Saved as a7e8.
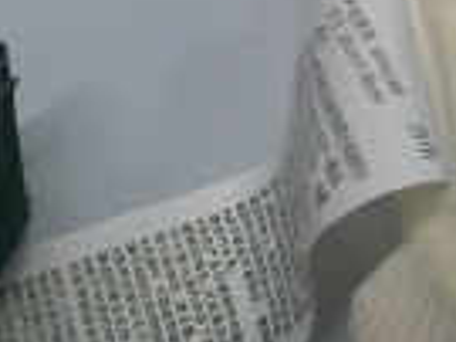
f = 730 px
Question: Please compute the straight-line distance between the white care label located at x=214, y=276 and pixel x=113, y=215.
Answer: About 0.6 in.

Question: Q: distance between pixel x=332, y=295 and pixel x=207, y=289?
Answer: About 0.7 in.

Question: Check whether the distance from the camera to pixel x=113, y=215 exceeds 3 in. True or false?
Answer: True.

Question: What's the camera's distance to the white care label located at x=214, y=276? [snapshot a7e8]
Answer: About 3.9 in.

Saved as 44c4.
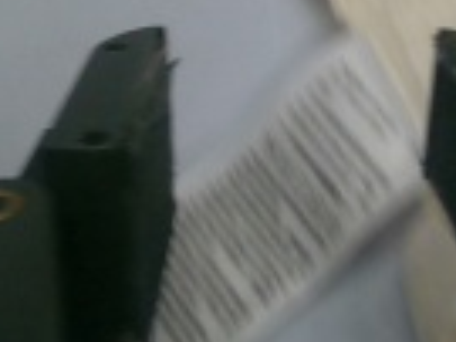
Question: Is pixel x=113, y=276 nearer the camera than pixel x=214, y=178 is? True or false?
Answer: True.

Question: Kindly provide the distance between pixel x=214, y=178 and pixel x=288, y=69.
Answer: About 1.1 in.

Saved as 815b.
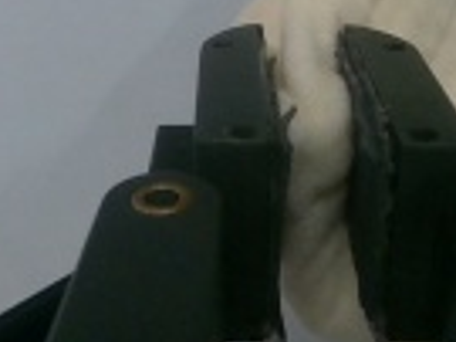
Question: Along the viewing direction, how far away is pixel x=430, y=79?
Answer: About 3.7 in.

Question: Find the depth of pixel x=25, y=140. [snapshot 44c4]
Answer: About 5.3 in.

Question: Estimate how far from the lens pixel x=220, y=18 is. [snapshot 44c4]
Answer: About 5.8 in.

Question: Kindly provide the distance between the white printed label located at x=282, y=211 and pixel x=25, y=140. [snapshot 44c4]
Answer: About 1.9 in.

